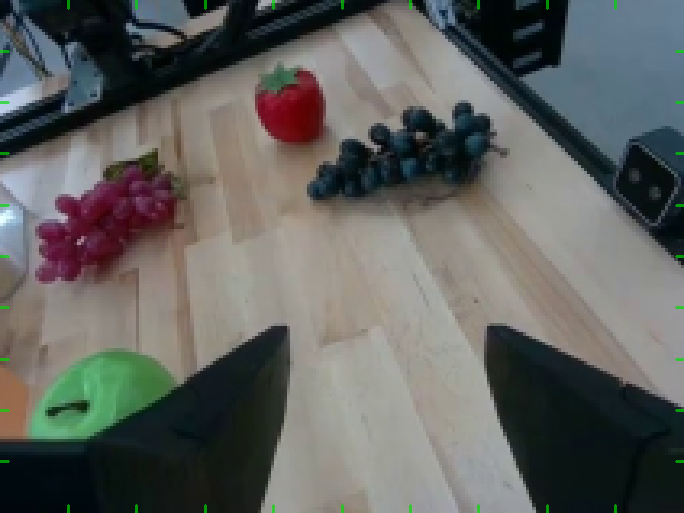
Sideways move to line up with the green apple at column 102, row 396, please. Approximately 14.4 cm left.
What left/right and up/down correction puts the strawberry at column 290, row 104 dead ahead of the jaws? Move 6.2 cm left and 4.6 cm up to align with the strawberry at column 290, row 104.
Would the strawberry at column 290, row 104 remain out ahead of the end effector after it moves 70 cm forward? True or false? False
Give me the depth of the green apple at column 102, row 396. 24.8 cm or so.
